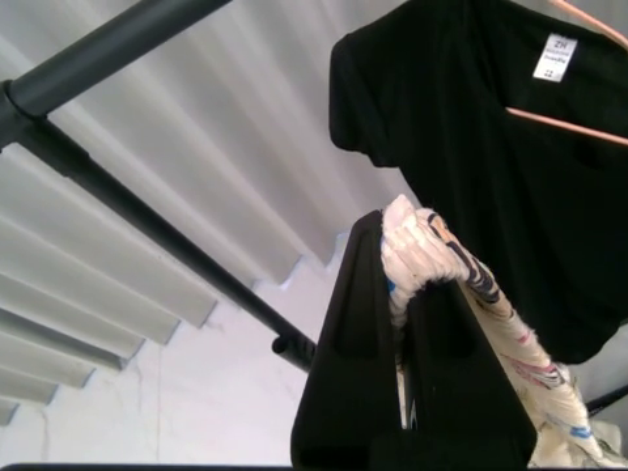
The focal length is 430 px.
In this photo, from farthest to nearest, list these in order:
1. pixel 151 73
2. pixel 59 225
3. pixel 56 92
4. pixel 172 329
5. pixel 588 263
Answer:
1. pixel 172 329
2. pixel 59 225
3. pixel 151 73
4. pixel 588 263
5. pixel 56 92

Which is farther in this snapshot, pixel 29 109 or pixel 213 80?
pixel 213 80

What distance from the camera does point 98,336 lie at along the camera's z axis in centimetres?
157.1

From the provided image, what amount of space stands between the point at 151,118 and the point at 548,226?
3.101 feet

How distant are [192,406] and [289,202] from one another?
0.761 metres

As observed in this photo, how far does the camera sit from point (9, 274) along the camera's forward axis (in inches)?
49.72

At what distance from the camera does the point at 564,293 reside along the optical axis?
528 millimetres

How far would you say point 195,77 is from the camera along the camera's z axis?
1030mm

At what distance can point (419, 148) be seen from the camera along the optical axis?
486 mm

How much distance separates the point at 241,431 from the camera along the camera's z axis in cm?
133.1

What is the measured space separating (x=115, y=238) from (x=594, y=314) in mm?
1223

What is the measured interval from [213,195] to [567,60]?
3.582ft

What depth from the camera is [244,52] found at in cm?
100.7

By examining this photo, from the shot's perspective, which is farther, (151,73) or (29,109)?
(151,73)

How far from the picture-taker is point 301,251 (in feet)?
5.091

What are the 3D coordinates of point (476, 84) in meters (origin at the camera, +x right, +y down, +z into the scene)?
(0.140, -0.130, 0.354)

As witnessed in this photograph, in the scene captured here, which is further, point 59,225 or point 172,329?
point 172,329

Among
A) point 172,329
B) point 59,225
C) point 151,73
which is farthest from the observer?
point 172,329

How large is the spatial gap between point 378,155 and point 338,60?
0.434 feet

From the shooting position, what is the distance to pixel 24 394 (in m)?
1.703

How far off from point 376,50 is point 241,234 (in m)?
1.040

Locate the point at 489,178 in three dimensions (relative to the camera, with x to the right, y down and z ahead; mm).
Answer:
(190, -61, 443)

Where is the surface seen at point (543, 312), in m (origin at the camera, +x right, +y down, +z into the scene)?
(0.322, 0.108, 0.570)
